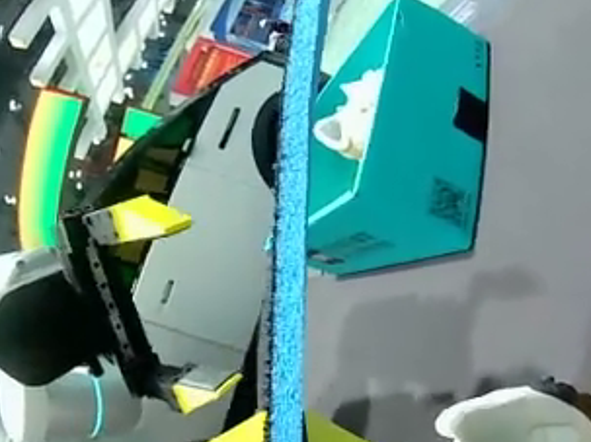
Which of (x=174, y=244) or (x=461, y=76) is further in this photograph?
(x=174, y=244)

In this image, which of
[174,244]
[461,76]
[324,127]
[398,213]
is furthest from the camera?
[174,244]

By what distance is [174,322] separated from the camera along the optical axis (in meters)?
2.470

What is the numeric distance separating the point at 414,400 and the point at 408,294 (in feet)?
0.447

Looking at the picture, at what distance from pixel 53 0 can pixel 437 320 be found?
7343 mm

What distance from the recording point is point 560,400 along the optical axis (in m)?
0.166

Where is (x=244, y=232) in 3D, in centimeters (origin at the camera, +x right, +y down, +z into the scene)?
(-33.6, 7.4, 272.9)

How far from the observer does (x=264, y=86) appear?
299.3 cm

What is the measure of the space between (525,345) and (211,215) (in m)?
2.513

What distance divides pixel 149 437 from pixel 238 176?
6.060 feet

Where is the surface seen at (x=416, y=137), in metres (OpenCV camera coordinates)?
(0.120, -0.086, 0.397)

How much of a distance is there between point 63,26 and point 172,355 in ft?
20.123

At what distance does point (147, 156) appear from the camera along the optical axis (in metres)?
2.711

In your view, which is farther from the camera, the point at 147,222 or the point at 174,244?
the point at 174,244

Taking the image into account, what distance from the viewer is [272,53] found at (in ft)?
10.586

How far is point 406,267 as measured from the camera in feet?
1.667

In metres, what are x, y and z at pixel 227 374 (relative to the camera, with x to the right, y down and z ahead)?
(-0.039, 0.088, 0.223)

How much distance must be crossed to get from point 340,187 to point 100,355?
1.880 ft

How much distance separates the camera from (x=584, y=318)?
23.1cm

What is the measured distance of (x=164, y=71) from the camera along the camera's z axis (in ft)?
21.942

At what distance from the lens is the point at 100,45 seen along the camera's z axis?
6360 millimetres

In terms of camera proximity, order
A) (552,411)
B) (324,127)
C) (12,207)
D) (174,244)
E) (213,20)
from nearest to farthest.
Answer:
(552,411) < (324,127) < (174,244) < (12,207) < (213,20)

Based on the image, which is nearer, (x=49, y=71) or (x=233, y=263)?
(x=233, y=263)
